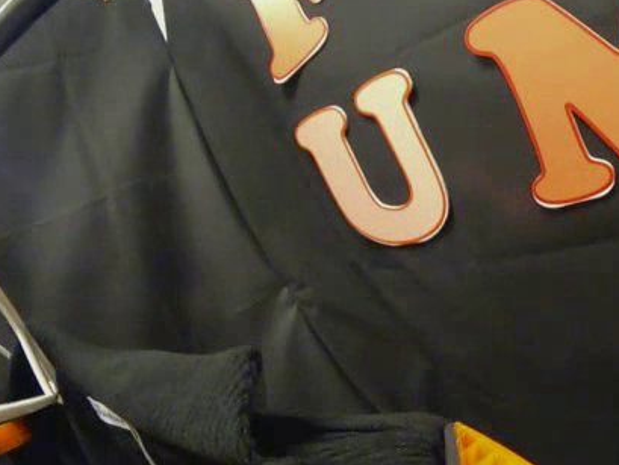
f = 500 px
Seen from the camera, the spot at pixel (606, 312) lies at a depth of 596 mm.
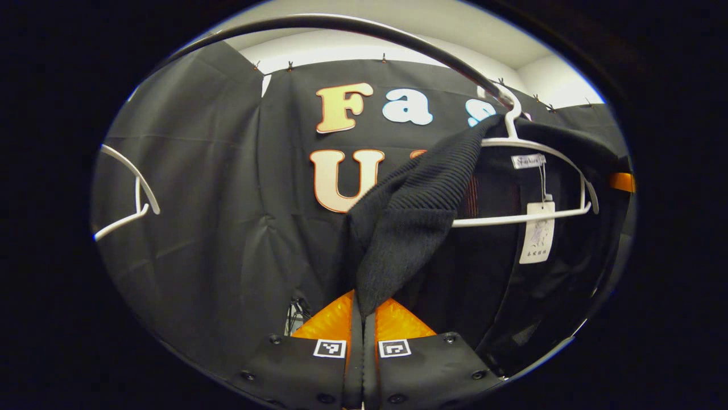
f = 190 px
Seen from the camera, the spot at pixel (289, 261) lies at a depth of 852 mm.
